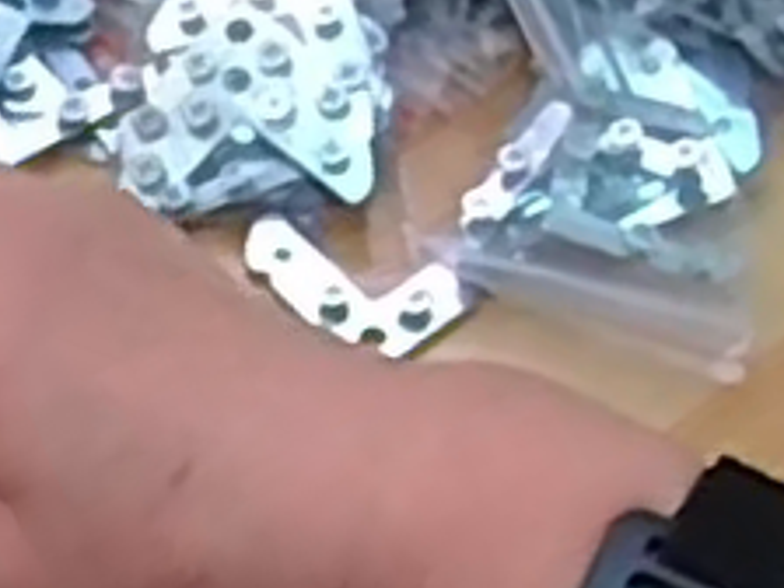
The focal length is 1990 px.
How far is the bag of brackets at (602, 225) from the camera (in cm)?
42.2
